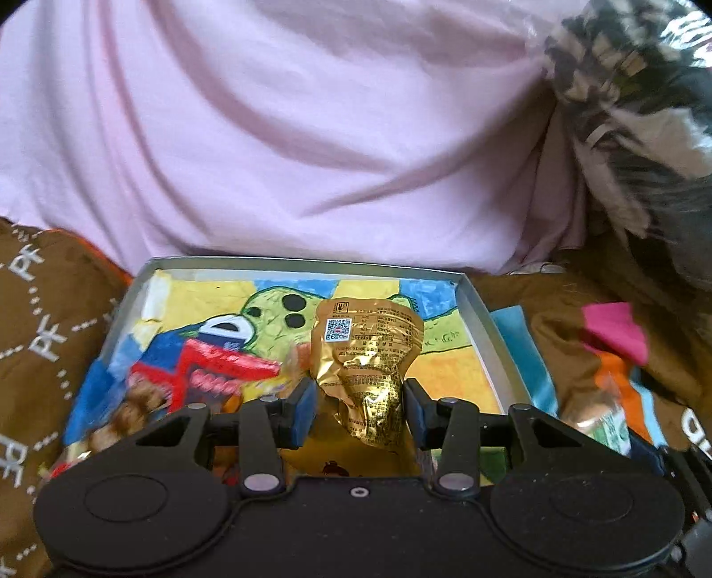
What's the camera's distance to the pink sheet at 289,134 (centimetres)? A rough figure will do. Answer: I'd estimate 30 centimetres.
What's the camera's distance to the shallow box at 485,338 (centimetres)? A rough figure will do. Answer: I'd estimate 32 centimetres.
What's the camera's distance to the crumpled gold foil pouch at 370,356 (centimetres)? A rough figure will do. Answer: I'd estimate 15 centimetres.
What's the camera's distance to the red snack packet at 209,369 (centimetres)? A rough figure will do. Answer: I'd estimate 23 centimetres.
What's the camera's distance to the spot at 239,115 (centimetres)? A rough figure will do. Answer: I'd estimate 28 centimetres.
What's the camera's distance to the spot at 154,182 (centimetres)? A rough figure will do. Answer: I'd estimate 27 centimetres.
